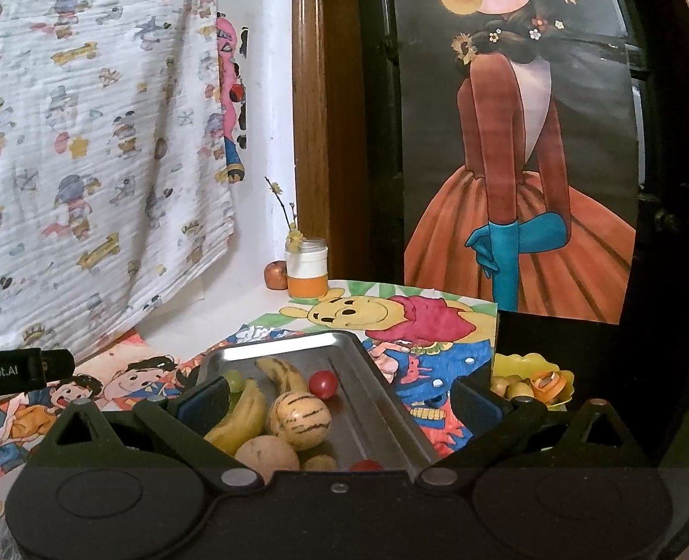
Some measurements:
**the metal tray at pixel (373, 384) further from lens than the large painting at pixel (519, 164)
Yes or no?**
No.

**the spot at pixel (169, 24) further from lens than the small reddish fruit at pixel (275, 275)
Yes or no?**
No.

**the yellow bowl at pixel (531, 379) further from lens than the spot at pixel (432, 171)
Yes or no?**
No.

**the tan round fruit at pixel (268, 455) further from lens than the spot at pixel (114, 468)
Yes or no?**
Yes.

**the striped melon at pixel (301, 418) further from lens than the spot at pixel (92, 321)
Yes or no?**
No.

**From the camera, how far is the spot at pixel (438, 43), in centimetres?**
Roughly 68.2 cm.

